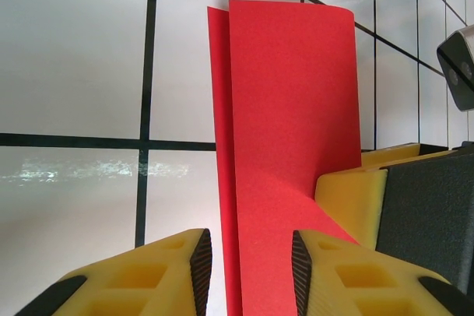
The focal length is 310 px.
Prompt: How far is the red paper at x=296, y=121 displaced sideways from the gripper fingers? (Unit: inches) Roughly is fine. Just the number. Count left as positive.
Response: -1

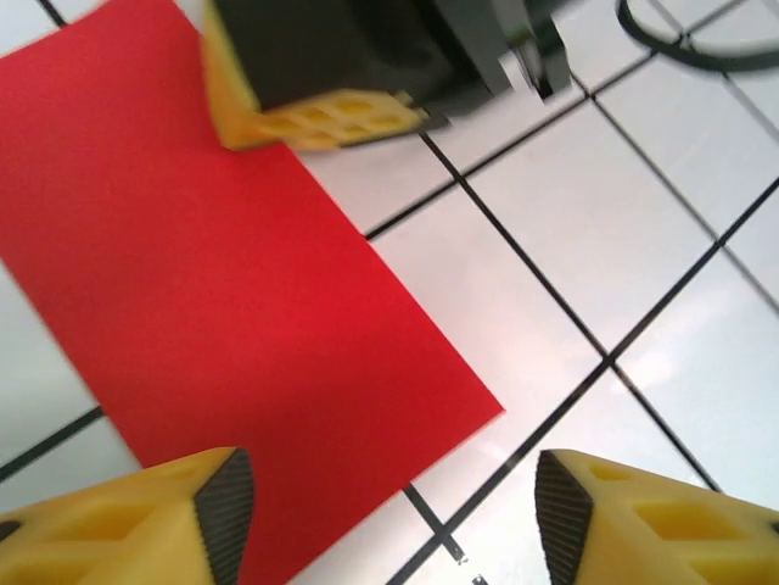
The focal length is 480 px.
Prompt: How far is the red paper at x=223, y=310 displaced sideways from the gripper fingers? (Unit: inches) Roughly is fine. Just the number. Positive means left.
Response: +2

